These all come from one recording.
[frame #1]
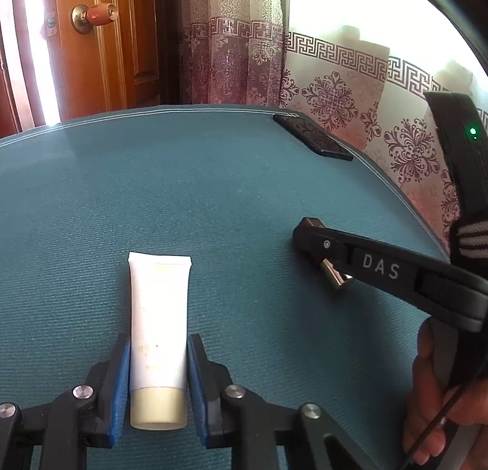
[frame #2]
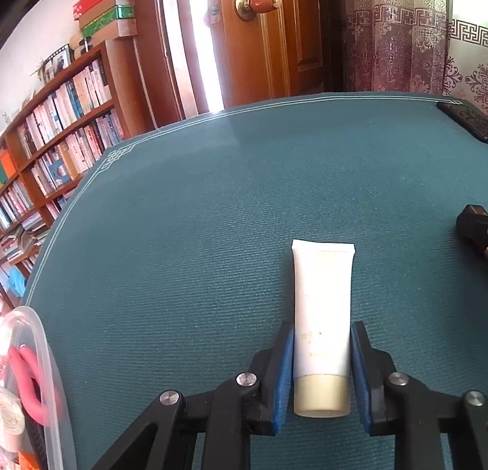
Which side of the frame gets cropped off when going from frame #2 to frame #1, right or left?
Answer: Left.
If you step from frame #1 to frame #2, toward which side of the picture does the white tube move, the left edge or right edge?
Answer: Right edge.
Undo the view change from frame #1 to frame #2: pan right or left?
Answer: Right.
